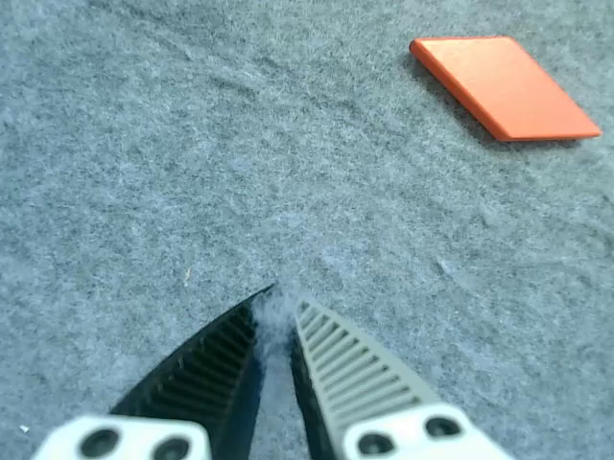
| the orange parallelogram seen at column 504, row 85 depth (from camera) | 5.9 in |
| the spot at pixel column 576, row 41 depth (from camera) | 6.4 in |
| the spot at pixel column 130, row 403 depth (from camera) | 3.1 in |
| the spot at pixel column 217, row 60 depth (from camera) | 6.1 in |
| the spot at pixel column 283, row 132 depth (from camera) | 6.2 in |
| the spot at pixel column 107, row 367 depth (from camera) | 6.1 in |
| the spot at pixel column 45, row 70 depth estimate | 6.1 in |
